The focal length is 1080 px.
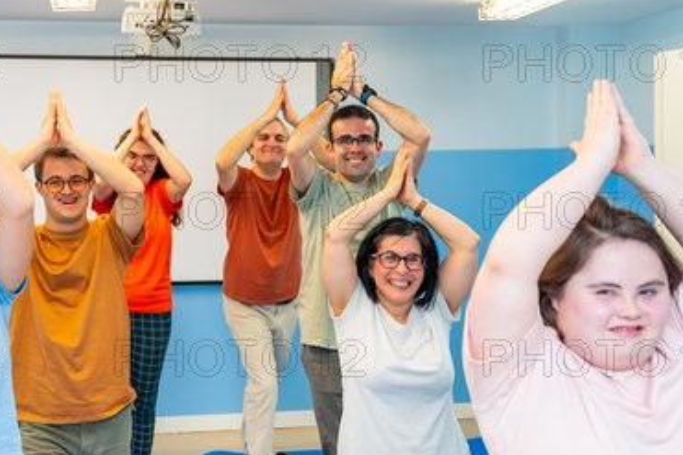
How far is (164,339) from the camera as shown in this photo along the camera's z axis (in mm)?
4959

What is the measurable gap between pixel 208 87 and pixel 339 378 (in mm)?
3315

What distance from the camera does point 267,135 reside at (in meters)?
4.89

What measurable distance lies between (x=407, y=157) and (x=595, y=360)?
56.7 inches

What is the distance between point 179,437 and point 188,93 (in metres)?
2.08

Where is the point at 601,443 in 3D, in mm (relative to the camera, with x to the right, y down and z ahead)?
(380, 316, 1585)

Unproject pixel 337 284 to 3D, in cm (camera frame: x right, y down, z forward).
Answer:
(-1, 16, 294)

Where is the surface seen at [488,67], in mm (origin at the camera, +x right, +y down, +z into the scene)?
(939, -1022, 6959)

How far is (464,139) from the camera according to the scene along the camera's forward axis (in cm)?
694

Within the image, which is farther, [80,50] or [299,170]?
[80,50]

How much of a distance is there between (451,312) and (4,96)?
4094 millimetres

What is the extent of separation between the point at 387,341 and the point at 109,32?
4101 millimetres

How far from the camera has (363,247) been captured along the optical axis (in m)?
3.02

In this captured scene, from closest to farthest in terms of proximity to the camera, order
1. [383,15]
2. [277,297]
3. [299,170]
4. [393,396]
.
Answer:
[393,396] → [299,170] → [277,297] → [383,15]

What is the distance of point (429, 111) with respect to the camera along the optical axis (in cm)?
688

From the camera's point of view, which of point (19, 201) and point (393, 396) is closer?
point (19, 201)

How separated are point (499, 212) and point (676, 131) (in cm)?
160

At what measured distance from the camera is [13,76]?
6.25 m

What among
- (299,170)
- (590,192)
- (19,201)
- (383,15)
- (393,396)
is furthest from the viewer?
(383,15)

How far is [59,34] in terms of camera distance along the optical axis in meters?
6.32

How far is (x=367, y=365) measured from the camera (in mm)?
2802

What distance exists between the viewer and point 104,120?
6.35 meters

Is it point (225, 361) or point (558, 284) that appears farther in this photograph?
point (225, 361)
